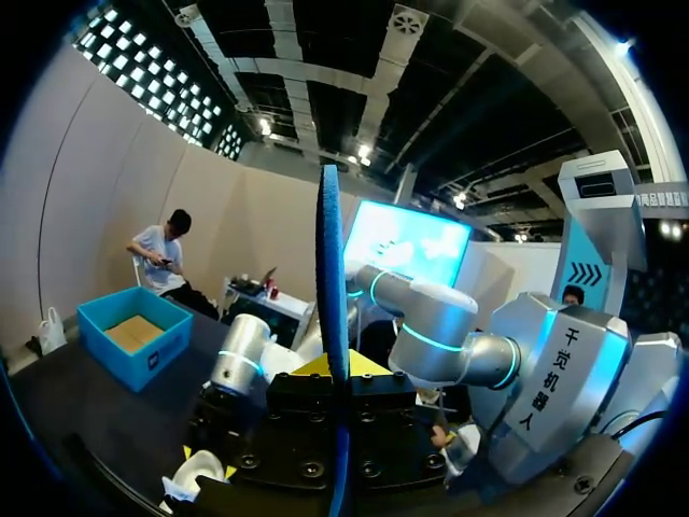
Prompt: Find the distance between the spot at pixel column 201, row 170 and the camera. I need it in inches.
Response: Roughly 80.8 inches.

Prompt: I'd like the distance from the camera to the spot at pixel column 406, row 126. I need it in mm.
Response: Roughly 4393 millimeters.

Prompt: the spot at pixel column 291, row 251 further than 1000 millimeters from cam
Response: Yes.

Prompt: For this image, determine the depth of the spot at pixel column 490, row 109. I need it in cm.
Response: Roughly 280.2 centimeters.

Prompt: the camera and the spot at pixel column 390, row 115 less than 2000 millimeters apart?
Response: No.

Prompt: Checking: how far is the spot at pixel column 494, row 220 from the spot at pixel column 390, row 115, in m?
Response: Roughly 4.767 meters.

